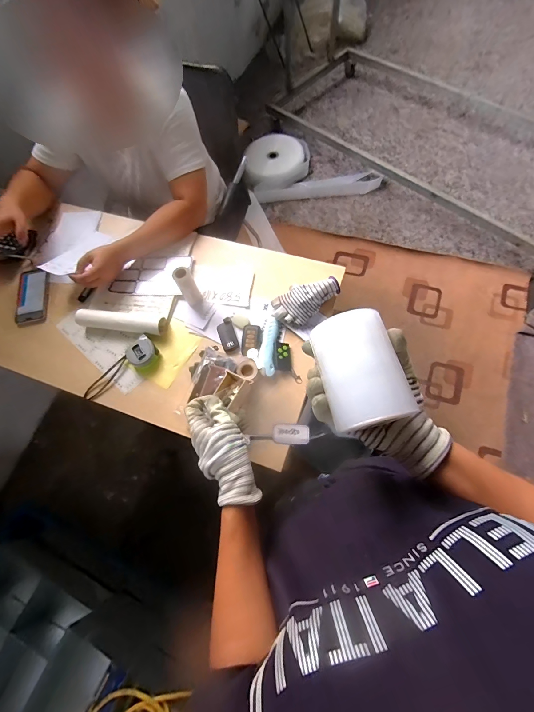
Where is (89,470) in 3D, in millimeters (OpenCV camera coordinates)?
(-723, 466, 1249)

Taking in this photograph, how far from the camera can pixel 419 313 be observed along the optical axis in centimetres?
144.6

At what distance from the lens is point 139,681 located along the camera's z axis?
77.6 cm

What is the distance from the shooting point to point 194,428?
38.1cm

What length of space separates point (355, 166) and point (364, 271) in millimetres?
739

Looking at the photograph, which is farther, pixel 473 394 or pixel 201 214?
pixel 473 394

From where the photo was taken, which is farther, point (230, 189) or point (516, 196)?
point (516, 196)

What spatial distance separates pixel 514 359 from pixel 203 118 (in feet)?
4.956

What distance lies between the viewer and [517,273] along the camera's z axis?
1.421m

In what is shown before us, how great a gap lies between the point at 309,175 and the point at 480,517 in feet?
6.794

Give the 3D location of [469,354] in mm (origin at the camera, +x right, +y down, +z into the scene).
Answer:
(882, -5, 1333)

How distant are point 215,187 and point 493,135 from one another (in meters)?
1.864

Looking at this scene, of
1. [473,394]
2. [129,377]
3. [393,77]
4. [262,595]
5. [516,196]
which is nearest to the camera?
[262,595]

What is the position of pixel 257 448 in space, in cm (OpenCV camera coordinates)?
(-2.0, 18.3, 60.8)

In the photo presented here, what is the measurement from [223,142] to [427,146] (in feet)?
5.022

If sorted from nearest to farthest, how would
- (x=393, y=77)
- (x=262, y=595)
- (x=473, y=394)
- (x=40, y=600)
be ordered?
(x=262, y=595) < (x=40, y=600) < (x=473, y=394) < (x=393, y=77)

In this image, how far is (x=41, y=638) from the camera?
2.902 feet

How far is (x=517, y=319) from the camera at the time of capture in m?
1.347

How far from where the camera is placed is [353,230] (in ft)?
5.530

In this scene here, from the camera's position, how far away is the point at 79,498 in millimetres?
1179

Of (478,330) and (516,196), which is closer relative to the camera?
(478,330)

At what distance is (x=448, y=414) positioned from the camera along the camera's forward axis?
1244 millimetres

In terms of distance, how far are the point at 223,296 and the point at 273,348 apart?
188 millimetres
